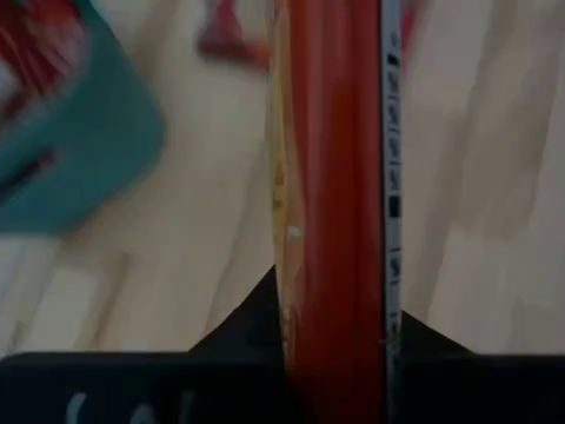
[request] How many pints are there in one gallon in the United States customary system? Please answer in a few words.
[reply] Eight pints
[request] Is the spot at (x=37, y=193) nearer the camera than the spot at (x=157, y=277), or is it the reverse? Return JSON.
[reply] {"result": "spot at (x=37, y=193)"}
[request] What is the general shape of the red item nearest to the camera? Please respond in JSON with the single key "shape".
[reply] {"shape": "long and narrow"}
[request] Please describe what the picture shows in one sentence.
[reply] A long, shiny red item with a pale printed strip along its side appears close to the camera at a dark gripper, above a blurry light wooden surface with a teal container holding something red at the left.
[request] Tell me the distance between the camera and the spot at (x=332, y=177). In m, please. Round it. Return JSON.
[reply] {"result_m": 0.05}
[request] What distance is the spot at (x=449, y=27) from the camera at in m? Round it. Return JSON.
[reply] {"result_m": 0.28}
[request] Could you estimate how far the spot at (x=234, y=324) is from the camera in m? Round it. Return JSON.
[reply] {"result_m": 0.07}
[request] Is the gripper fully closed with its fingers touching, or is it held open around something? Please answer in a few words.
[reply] Held open around something
